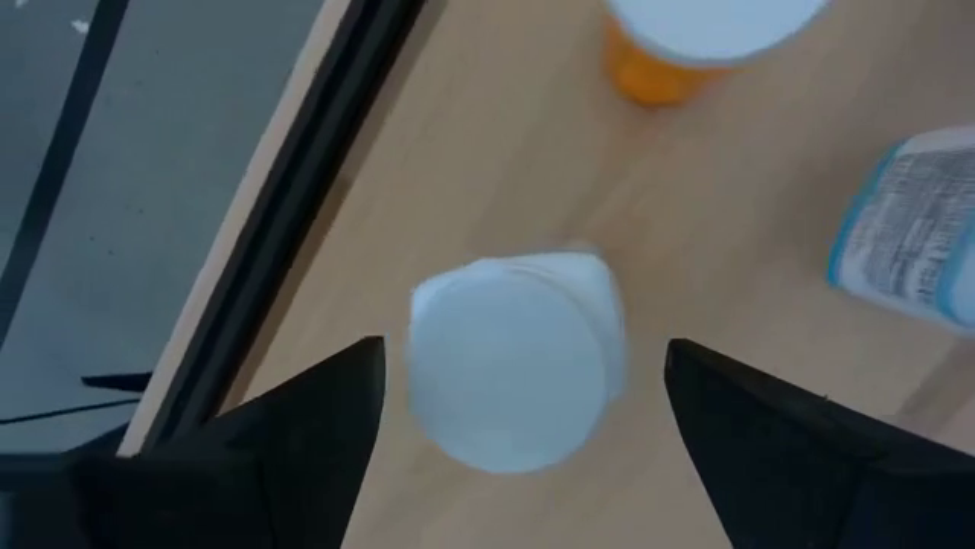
If the orange bottle located at (678, 40) stays put and the white bottle located at (902, 258) is nudged so they separate, which way is the white bottle located at (902, 258) nudged, right or left, as the camera sees it?
[A] right
[B] left
A
If some code reports x(the orange bottle located at (678, 40)) > x(the white bottle located at (902, 258)) for this photo, which way across the image, left or right, does its x-axis run?
[A] left
[B] right
A
